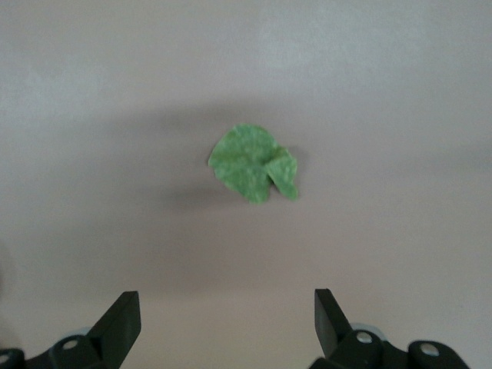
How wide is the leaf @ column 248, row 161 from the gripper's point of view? Roughly 4.7 inches.
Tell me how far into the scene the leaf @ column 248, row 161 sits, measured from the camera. The leaf @ column 248, row 161 sits about 16.0 inches away.
